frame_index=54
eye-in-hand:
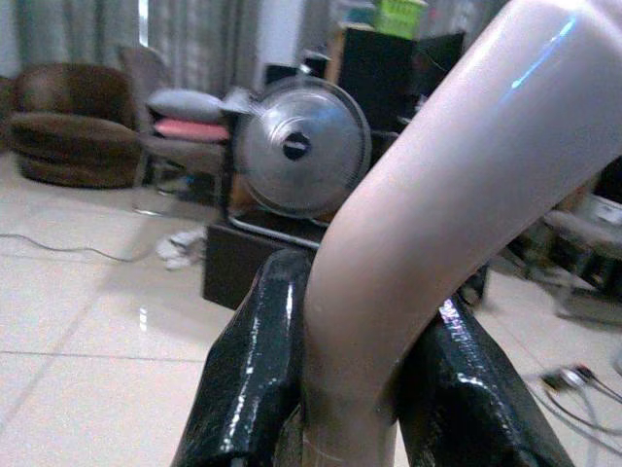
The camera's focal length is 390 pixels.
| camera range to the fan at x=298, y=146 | 1.105 m. |
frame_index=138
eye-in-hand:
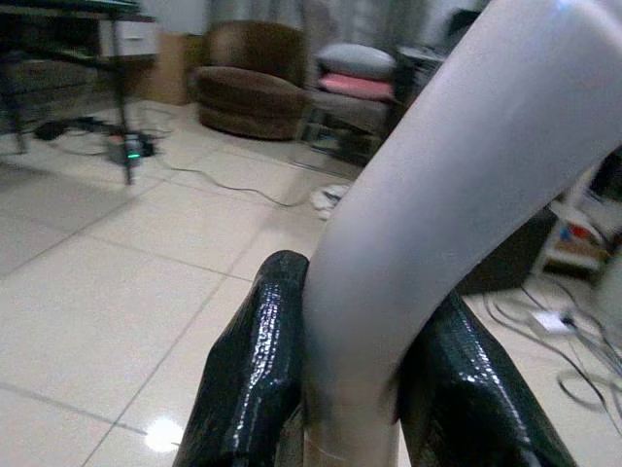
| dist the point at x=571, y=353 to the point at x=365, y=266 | 1.303 m. |
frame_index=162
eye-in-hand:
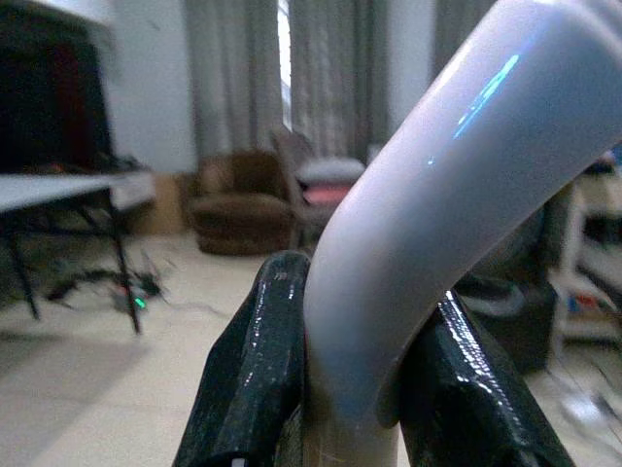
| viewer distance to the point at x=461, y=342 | 0.060 m. |
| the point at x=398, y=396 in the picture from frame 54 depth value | 0.069 m. |
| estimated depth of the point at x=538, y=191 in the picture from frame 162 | 0.061 m. |
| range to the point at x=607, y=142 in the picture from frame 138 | 0.064 m. |
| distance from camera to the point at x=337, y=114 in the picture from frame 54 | 1.079 m. |
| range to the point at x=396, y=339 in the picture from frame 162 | 0.063 m. |
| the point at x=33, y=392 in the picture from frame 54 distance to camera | 0.909 m. |
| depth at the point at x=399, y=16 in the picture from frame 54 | 1.121 m. |
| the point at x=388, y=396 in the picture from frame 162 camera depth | 0.068 m. |
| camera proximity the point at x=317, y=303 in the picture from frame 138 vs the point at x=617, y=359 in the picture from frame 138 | The point at x=317, y=303 in the picture from frame 138. |
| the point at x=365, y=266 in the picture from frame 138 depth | 0.061 m. |
